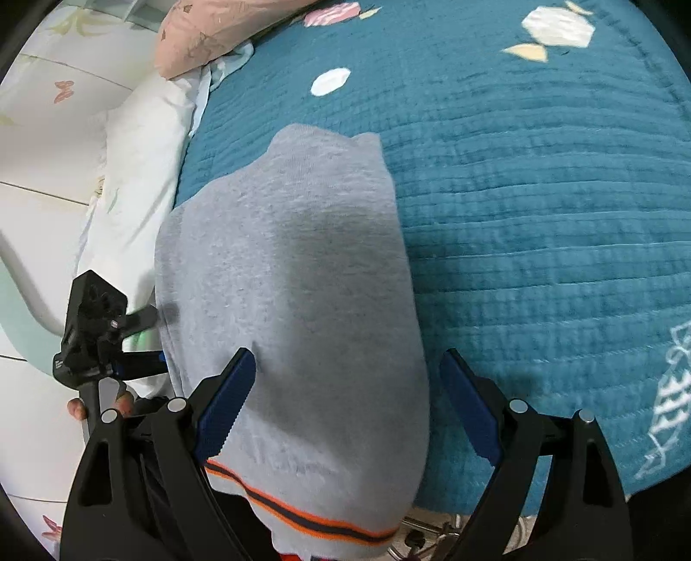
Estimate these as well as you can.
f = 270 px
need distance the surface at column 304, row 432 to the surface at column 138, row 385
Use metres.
About 0.255 m
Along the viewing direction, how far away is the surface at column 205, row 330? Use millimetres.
About 158 mm
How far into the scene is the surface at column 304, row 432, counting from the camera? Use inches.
About 4.9 in
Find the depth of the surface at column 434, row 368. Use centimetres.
About 12.5 cm
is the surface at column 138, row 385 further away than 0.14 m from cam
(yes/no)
Yes
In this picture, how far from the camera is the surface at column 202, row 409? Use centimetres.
About 7.0 cm
